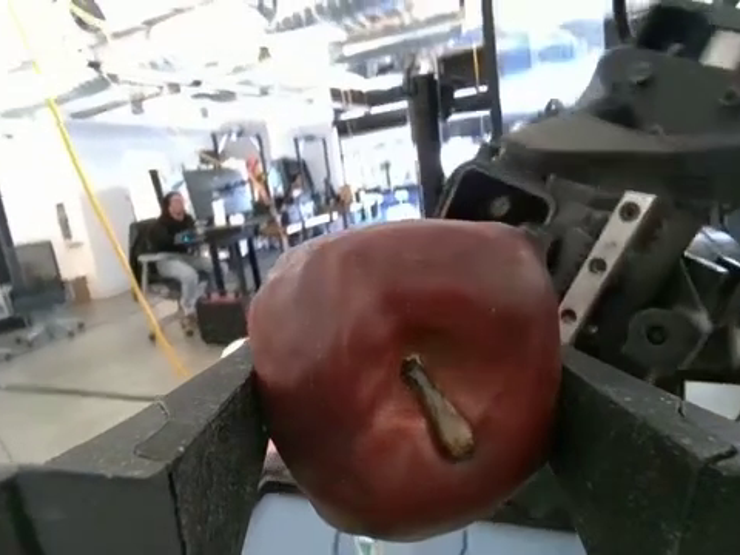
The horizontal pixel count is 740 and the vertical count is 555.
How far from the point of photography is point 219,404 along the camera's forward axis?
0.244 ft

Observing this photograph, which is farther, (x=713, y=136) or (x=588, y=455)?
(x=713, y=136)

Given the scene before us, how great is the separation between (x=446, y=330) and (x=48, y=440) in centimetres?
329.4

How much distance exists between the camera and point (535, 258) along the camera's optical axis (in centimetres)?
9.2

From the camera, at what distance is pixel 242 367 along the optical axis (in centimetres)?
8.9

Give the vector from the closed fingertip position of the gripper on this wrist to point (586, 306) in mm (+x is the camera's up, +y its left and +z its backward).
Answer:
(11, -61, -49)

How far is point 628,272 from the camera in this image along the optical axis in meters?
0.158

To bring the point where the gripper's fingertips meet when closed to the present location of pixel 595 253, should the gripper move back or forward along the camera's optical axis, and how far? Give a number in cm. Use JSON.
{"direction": "forward", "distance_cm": 4.8}

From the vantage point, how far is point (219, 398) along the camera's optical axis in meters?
0.076

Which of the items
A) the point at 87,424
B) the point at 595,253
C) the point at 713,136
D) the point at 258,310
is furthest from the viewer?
the point at 87,424

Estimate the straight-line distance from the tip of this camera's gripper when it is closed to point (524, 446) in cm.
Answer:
3.3

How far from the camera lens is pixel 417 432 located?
8.1 cm

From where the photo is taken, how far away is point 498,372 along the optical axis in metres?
0.084

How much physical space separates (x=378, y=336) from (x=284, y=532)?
0.524m

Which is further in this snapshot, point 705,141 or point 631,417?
point 705,141

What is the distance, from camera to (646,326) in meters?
0.159

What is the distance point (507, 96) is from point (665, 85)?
2.154ft

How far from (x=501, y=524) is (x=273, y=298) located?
1.579 ft

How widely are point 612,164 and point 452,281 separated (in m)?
0.094

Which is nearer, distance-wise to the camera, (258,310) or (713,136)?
(258,310)

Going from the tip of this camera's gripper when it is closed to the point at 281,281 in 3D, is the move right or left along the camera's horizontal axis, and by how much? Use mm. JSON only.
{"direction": "left", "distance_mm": 23}

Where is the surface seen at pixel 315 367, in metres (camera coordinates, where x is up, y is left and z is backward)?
(-0.015, 0.009, -0.081)

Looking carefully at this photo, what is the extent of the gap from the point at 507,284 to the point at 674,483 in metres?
0.037

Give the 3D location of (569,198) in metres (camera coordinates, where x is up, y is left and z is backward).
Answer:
(0.028, -0.070, -0.177)

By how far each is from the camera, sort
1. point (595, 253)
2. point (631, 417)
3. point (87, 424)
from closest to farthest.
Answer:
point (631, 417) < point (595, 253) < point (87, 424)

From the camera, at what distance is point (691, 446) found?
0.062 meters

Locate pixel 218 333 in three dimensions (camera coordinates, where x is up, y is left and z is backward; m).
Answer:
(-0.448, 1.208, -3.920)
